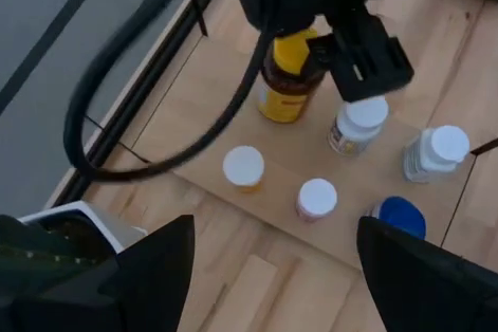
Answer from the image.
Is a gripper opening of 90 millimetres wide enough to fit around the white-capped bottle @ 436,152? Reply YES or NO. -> YES
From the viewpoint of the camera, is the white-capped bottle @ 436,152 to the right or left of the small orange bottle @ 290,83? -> right
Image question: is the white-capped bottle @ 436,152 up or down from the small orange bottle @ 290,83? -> down
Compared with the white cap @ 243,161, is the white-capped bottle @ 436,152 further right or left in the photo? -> right
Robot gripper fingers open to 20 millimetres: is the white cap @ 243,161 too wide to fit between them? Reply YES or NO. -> YES
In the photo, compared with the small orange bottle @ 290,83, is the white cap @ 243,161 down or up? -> down
